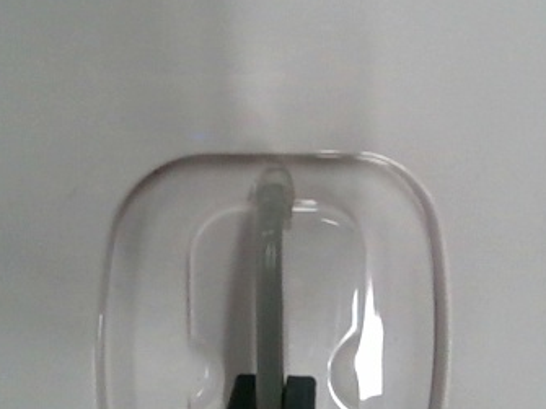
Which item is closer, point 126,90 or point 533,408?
point 126,90

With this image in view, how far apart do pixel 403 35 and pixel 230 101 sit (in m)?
0.050

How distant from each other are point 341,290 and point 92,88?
90mm

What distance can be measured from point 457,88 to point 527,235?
49mm

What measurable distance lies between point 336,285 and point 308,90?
0.189ft

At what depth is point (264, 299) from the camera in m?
0.171

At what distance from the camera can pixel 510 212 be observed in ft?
0.597

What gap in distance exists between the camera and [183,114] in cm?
17.0

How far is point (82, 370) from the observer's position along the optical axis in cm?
18.2

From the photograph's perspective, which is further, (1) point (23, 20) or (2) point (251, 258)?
(2) point (251, 258)

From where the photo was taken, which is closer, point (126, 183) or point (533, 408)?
point (126, 183)

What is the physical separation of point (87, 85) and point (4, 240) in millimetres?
47

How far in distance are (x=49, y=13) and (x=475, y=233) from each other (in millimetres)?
131

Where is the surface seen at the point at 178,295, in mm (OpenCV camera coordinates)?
(-27, 26, 185)

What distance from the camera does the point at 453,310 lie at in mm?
187

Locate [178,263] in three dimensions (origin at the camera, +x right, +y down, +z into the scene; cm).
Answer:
(-2.7, 1.7, 18.3)

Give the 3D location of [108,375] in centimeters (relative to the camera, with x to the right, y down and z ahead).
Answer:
(-4.7, 4.9, 18.6)

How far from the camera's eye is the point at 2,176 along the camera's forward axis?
0.560ft

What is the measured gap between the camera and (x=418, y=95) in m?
0.173

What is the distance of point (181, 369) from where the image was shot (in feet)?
0.620

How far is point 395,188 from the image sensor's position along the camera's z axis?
0.592 ft
